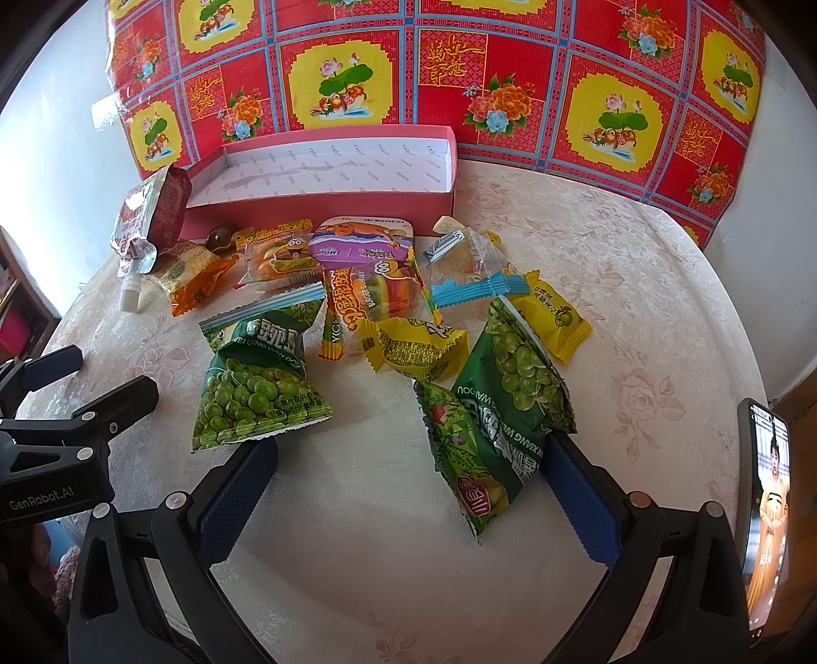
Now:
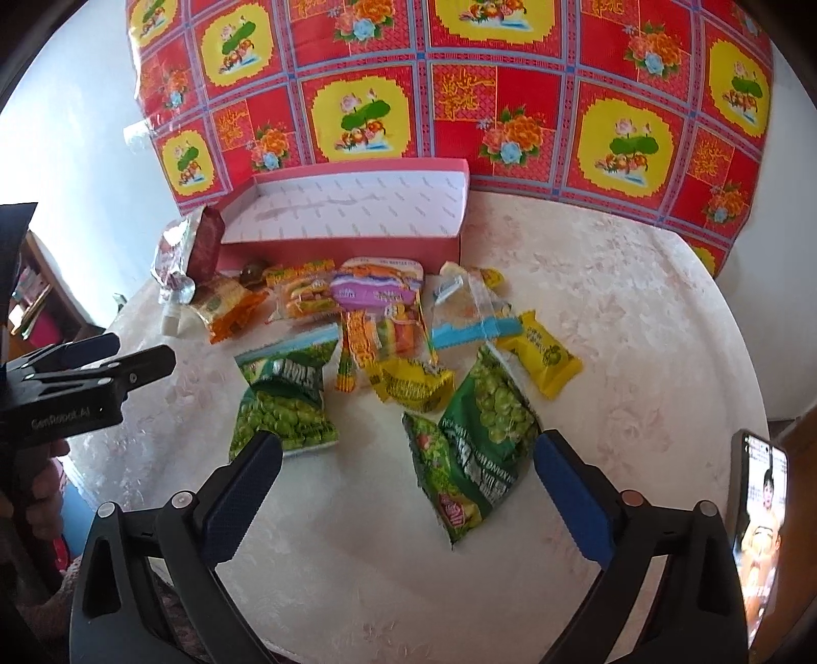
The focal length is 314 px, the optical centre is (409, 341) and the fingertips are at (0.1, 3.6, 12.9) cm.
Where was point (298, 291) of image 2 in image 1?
[273, 250]
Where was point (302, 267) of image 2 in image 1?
[276, 227]
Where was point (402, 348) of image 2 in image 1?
[397, 307]
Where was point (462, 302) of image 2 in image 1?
[462, 258]
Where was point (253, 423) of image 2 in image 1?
[221, 399]
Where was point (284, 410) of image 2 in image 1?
[261, 381]
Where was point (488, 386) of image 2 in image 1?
[508, 345]
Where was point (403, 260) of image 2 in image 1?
[390, 219]
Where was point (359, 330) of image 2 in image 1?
[346, 288]
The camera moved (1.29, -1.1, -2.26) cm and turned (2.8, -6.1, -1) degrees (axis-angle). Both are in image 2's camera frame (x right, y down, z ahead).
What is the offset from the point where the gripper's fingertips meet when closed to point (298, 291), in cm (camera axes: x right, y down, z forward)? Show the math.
Same point in image 1: (273, 250)
Lens distortion: too large to triangulate
Estimated depth ≈ 18.4 cm
Right of the camera ≈ -6.8 cm
Down from the camera ≈ -3.1 cm
From the fingertips = (right, down, depth) - fingertips = (-6.8, -3.1, 18.4) - (0.1, 3.6, 12.9) = (-6.9, -6.7, 5.5) cm
Between the fingers? no
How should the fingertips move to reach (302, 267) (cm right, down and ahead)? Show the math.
Same point in image 1: (276, 227)
Lens distortion: too large to triangulate
Estimated depth ≈ 20.6 cm
Right of the camera ≈ -7.5 cm
Down from the camera ≈ -5.2 cm
From the fingertips = (right, down, depth) - fingertips = (-7.5, -5.2, 20.6) - (0.1, 3.6, 12.9) = (-7.6, -8.8, 7.7) cm
Between the fingers? no
